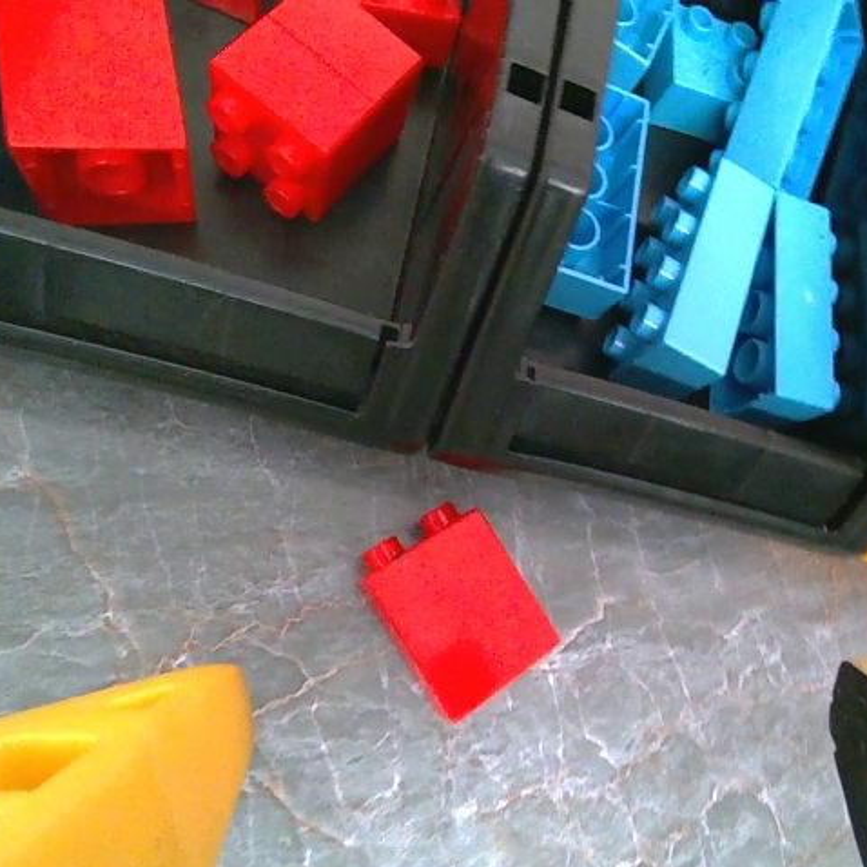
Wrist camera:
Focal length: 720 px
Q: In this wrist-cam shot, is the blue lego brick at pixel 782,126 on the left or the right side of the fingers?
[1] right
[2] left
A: 1
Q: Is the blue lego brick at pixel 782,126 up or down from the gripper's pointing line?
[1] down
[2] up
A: 2
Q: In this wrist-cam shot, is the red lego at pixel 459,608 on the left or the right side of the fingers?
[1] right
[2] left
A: 2
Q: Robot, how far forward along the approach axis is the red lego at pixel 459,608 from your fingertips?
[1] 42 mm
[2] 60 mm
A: 2
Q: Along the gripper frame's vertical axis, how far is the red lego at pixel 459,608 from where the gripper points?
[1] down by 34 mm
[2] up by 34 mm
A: 1
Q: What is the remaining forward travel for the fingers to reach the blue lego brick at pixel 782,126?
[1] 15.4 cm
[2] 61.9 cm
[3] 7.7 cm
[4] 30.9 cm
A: 1
